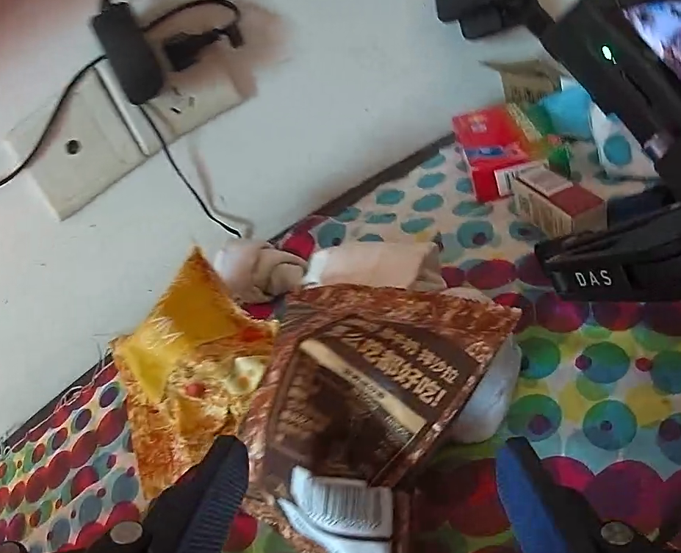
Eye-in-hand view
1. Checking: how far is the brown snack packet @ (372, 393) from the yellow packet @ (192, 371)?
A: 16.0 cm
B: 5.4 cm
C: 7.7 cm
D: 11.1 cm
D: 11.1 cm
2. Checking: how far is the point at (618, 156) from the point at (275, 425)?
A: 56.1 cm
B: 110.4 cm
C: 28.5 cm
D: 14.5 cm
C: 28.5 cm
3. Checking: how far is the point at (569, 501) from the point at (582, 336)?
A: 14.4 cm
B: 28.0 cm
A: 14.4 cm
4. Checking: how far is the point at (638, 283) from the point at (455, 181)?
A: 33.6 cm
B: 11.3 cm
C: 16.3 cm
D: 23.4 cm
D: 23.4 cm
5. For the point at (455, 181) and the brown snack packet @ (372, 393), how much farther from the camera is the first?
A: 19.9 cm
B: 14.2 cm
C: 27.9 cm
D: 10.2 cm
A: 19.9 cm
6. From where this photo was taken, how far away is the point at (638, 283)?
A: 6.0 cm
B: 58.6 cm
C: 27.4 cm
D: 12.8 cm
D: 12.8 cm
